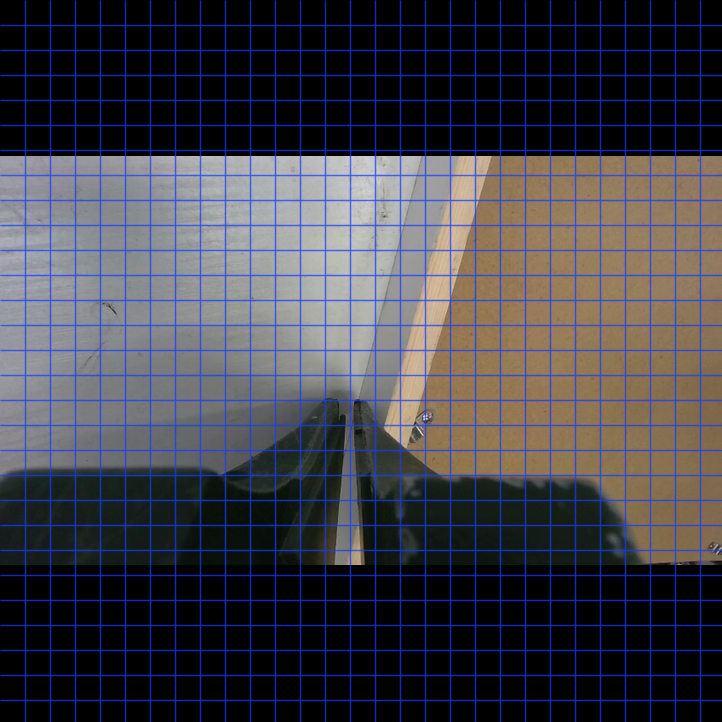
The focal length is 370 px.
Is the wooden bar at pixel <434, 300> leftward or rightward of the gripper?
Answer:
Easy: right.
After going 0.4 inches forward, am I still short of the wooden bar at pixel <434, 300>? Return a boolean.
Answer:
true
